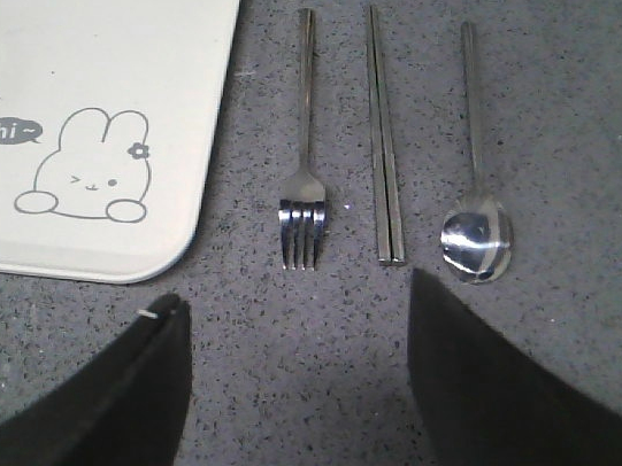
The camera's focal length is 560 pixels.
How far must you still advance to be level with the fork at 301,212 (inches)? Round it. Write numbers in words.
Seven inches
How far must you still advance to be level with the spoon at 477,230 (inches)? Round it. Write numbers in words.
Seven inches
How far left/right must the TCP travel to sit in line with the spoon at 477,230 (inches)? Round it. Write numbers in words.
Right four inches
